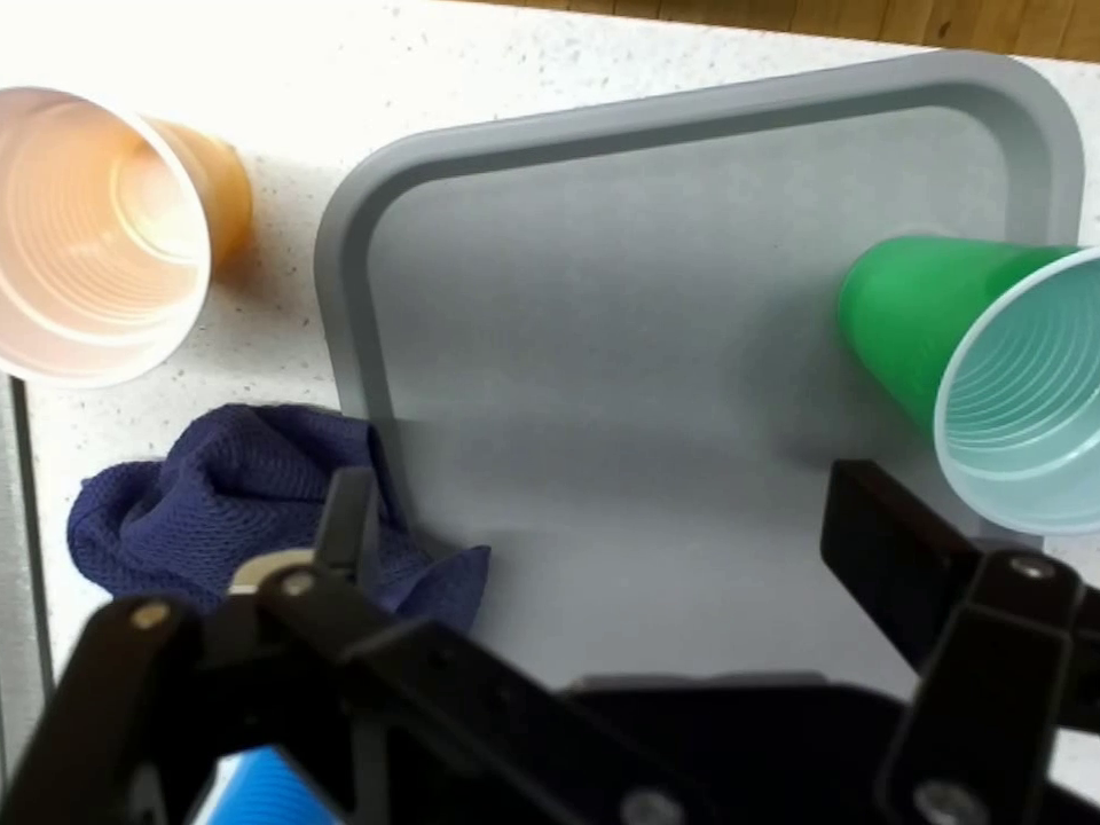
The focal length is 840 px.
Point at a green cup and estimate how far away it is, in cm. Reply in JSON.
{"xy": [1050, 370], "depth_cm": 31.1}
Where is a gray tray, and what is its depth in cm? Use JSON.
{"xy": [581, 261], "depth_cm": 35.8}
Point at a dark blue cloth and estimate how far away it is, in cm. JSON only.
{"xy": [179, 517], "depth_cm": 32.2}
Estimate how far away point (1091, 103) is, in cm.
32.9
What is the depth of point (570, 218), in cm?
35.2
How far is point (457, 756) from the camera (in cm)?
8.1
